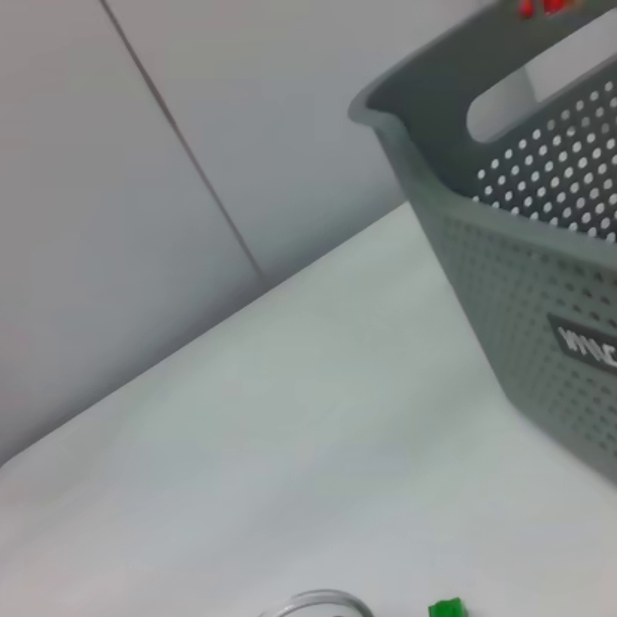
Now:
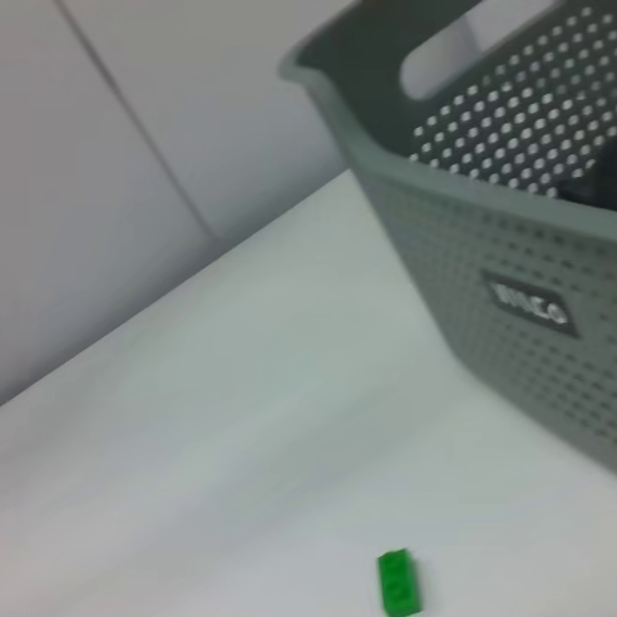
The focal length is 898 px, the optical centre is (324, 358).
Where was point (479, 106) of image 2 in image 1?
[542, 150]
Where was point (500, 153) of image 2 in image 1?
[561, 197]
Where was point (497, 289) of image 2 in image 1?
[565, 335]
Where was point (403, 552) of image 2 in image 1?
[456, 601]
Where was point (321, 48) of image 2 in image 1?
[392, 91]
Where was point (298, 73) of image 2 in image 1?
[367, 116]
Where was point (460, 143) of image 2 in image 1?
[522, 186]
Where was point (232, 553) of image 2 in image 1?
[278, 591]
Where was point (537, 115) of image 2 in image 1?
[600, 160]
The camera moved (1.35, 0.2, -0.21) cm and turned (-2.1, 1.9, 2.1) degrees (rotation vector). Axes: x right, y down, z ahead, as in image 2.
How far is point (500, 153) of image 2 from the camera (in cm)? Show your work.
Same point in image 1: (561, 197)
Lens distortion: small
With the camera's turn undone = (561, 197) rotated by (2.1, -1.9, -2.1) degrees = (524, 156)
Parallax in x = 524 - 500 = 24 px
Pixels from centre = 524 - 324 = 200 px
Depth = (focal length * move right - pixels from centre * move ahead) / parallax = (898 * 1.35 - 200 * (-0.21)) / 24 = (1212.3 - (-42)) / 24 = 1254.3 / 24 = 52.3 cm
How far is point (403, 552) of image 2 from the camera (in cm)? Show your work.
Same point in image 1: (456, 601)
Lens distortion: small
With the camera's turn undone = (456, 601) rotated by (2.1, -1.9, -2.1) degrees = (433, 561)
Parallax in x = 433 - 403 = 30 px
Pixels from centre = 433 - 324 = 109 px
Depth = (focal length * move right - pixels from centre * move ahead) / parallax = (898 * 1.35 - 109 * (-0.21)) / 30 = (1212.3 - (-22.89)) / 30 = 1235.19 / 30 = 41.2 cm
